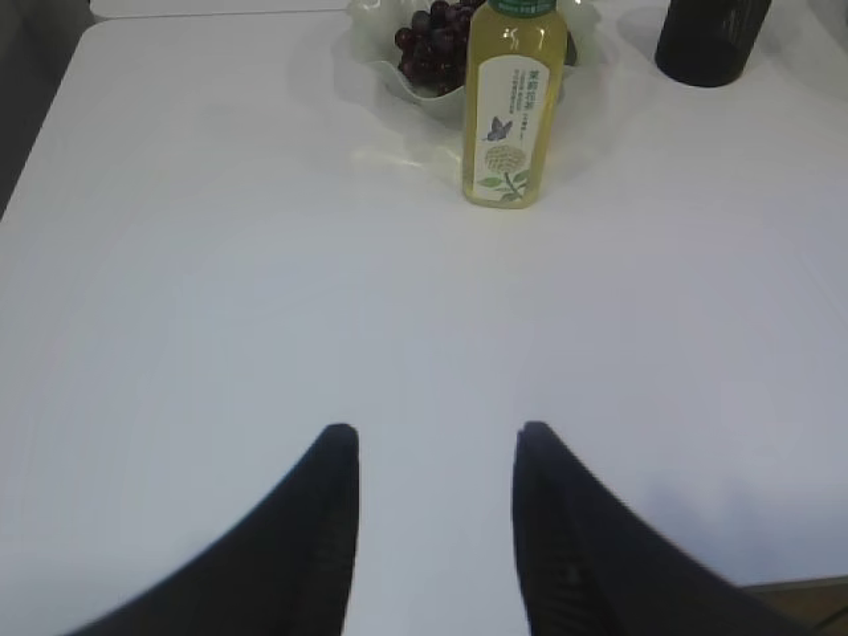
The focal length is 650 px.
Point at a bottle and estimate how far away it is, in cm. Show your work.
Position in the image: (520, 36)
Edge pixels: (467, 100), (554, 105)
Size in pixels = √((554 − 467)² + (105 − 100)²) = 87 px
Real size ≈ 5.7 cm
Distance = focal length × real size ÷ size in pixels = 650 × 5.7 ÷ 87 = 42.6 cm
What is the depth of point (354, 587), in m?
0.328
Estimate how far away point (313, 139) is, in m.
0.547
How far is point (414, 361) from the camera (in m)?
0.411
